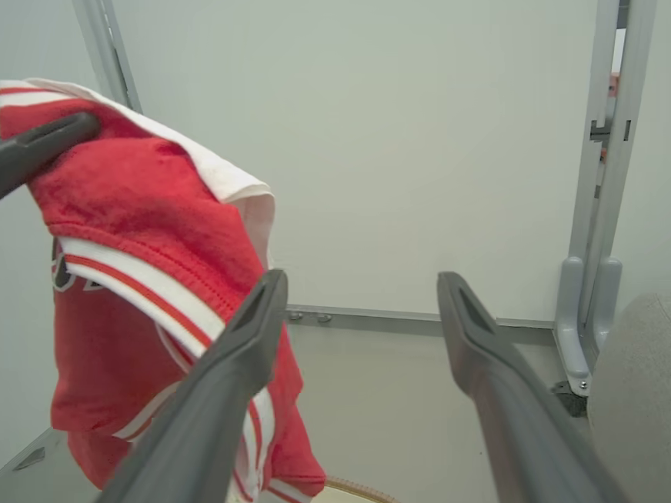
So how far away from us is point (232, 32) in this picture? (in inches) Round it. 30 inches or so.
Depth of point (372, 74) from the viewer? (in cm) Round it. Approximately 72 centimeters.
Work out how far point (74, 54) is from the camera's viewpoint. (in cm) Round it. Close to 75 centimeters.
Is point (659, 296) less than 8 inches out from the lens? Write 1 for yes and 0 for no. 0
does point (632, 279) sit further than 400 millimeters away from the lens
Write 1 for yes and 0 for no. 1
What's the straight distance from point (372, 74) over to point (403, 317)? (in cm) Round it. About 55 centimeters apart.
